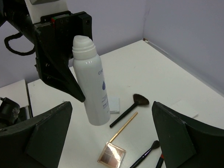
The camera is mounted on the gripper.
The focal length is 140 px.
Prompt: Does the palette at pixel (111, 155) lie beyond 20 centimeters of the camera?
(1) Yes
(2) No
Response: (1)

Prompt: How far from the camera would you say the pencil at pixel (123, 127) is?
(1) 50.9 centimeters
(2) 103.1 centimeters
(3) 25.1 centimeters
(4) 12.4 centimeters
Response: (1)

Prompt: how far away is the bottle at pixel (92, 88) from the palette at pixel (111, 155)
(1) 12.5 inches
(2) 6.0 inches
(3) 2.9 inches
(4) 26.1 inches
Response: (1)

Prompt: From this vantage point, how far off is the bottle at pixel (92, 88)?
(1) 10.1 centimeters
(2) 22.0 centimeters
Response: (2)

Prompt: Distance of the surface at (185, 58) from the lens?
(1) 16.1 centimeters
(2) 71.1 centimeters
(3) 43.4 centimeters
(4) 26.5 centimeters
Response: (2)

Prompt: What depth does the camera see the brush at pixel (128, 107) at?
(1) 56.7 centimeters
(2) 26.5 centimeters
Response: (1)

